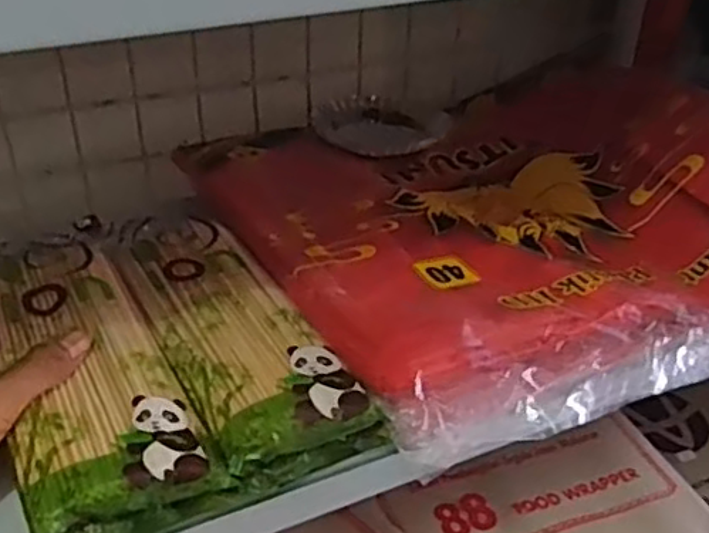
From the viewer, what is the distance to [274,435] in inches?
15.23

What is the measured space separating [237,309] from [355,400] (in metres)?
0.10

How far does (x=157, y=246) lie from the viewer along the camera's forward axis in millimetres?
521

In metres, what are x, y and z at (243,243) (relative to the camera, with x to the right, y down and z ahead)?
(-0.071, -0.014, 0.522)

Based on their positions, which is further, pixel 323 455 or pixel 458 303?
pixel 458 303

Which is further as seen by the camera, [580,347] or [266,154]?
[266,154]

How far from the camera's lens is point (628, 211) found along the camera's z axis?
0.60 m

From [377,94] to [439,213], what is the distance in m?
0.23

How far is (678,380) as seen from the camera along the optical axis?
47.8cm

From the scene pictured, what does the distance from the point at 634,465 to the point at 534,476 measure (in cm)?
9.1

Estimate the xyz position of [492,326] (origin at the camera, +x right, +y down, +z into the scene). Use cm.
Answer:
(7.5, 3.2, 44.1)

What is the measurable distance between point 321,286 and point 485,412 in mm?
123

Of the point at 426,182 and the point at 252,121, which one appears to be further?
the point at 252,121

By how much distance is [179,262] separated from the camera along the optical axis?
1.644 ft

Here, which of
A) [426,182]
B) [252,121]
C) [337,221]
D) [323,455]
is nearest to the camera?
[323,455]

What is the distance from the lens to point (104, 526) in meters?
0.36

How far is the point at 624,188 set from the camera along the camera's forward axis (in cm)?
61.4

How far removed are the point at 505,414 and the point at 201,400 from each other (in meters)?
0.16

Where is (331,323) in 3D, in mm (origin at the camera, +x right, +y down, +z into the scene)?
(-13, 32, 452)

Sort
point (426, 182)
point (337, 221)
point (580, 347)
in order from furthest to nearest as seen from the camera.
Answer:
1. point (426, 182)
2. point (337, 221)
3. point (580, 347)

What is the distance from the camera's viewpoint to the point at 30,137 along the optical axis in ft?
2.09

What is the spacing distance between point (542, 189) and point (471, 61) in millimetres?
208

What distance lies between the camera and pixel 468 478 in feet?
2.19
